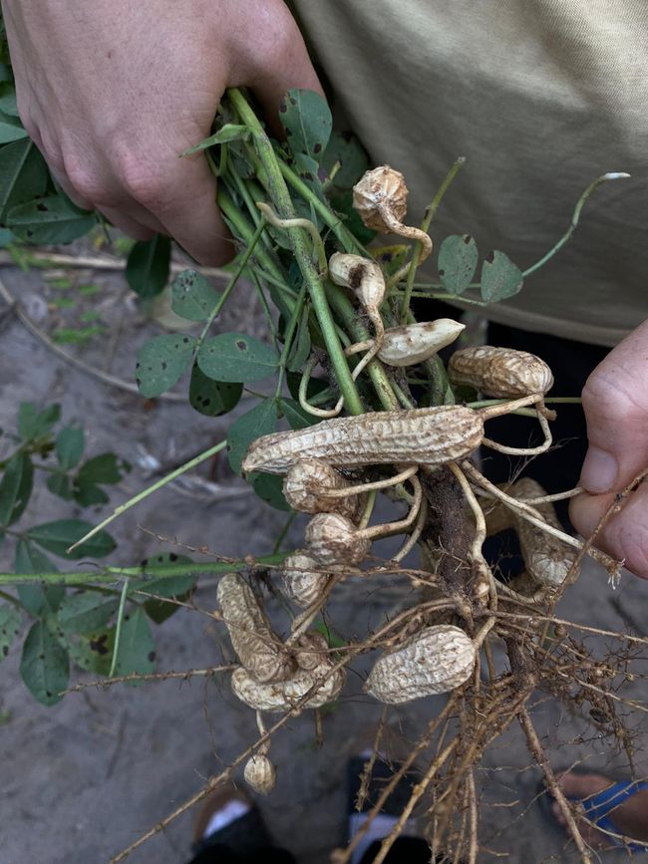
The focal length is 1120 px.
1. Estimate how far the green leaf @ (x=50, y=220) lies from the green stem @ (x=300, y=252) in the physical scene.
14.2cm
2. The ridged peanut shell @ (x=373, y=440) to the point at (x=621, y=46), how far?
12.7cm
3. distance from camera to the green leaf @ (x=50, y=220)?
39.1cm
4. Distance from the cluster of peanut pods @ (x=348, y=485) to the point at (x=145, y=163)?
10.8cm
